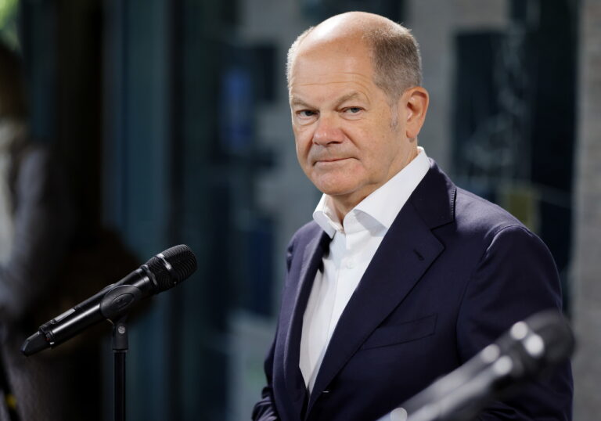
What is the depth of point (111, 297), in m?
4.865
